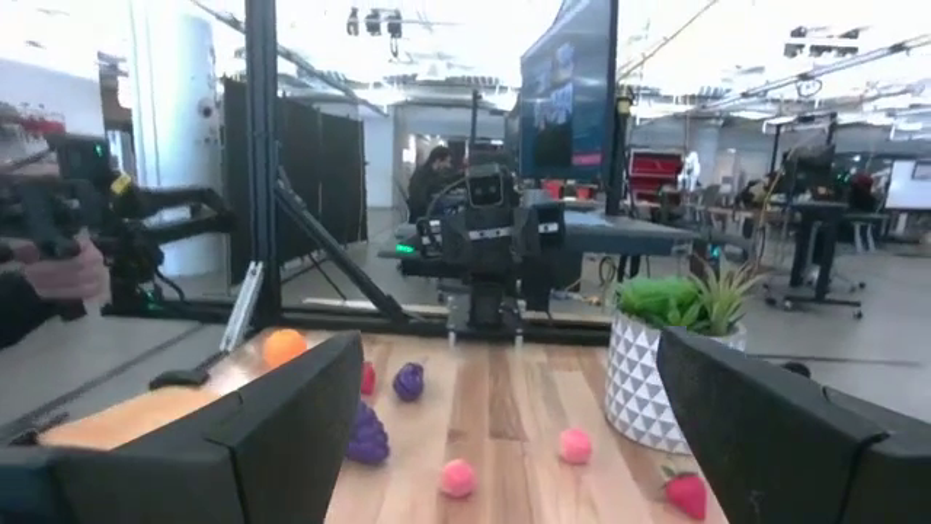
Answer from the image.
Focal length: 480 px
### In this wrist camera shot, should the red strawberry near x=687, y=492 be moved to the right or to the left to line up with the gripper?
left

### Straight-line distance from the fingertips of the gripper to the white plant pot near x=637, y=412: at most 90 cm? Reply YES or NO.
YES

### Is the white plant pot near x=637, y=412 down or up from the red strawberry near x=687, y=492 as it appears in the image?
up

